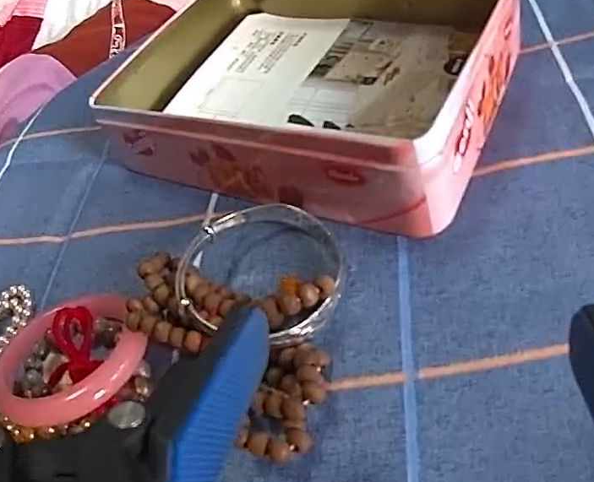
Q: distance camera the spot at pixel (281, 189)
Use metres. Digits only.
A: 0.227
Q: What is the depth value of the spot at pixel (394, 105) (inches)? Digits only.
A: 10.2
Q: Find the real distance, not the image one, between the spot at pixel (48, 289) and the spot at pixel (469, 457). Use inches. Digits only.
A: 8.6
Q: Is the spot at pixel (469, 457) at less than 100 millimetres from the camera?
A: no
